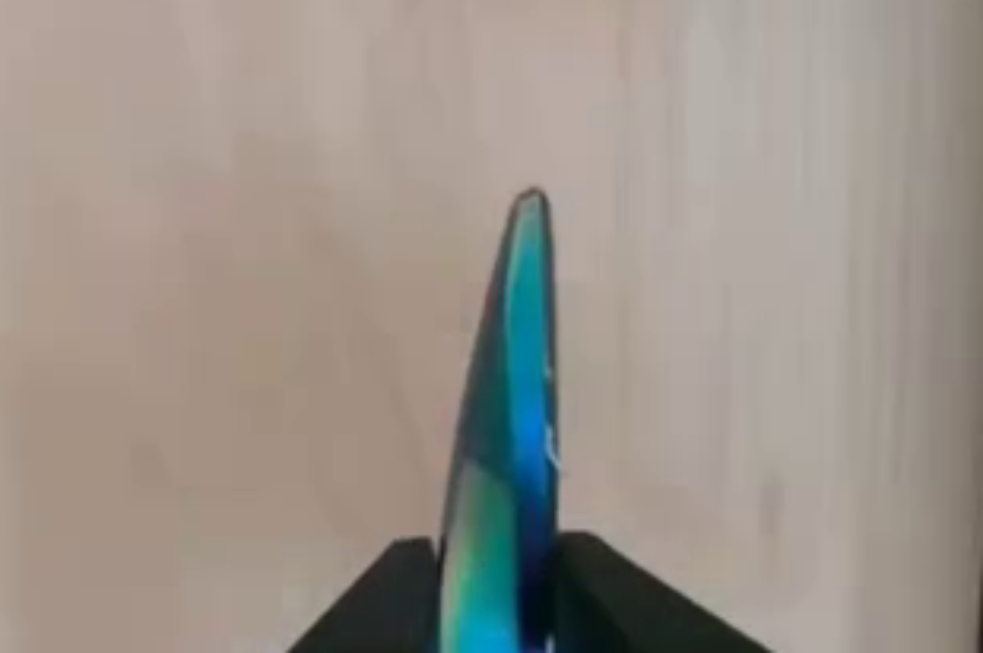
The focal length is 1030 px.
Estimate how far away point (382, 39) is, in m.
0.15
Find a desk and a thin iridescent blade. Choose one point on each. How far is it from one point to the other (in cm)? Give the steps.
Desk: at (4, 302), depth ≈ 14.5 cm
Thin iridescent blade: at (499, 511), depth ≈ 9.8 cm
Gap across the image ≈ 6.9 cm
Depth gap = 14.5 - 9.8 = 4.7 cm
Straight-line distance = √(gap across the image² + depth gap²) = √(6.9² + 4.7²) = 8.3 cm
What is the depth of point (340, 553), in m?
0.16
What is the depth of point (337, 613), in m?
0.09
